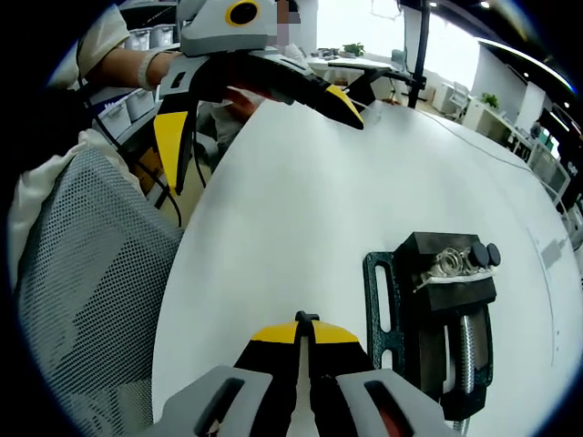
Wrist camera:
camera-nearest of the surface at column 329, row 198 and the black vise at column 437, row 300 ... The black vise at column 437, row 300.
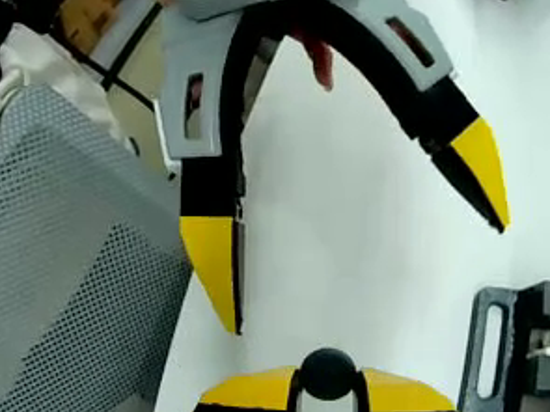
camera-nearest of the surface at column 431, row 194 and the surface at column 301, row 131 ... The surface at column 431, row 194.
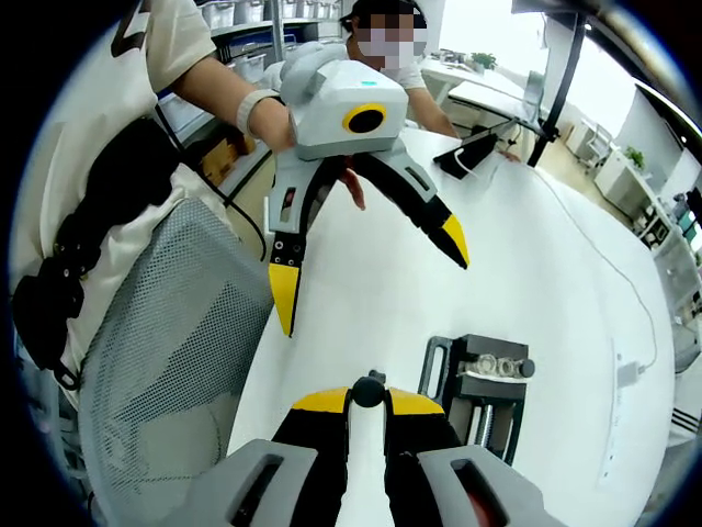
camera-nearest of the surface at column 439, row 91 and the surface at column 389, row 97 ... The surface at column 389, row 97.
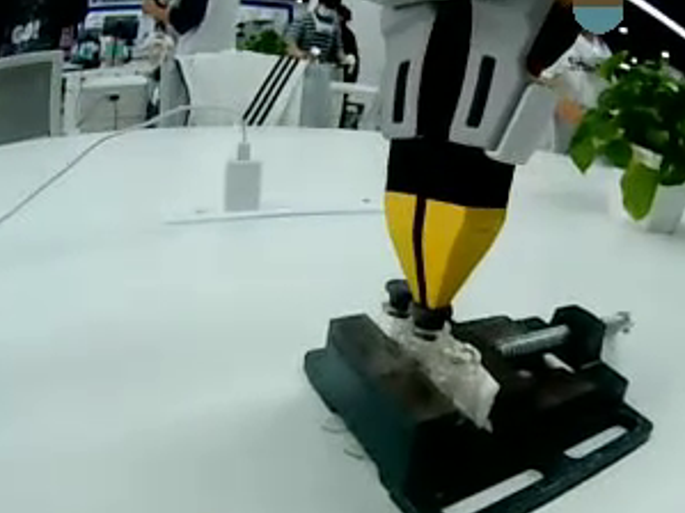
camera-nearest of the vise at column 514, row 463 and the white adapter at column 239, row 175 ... The vise.
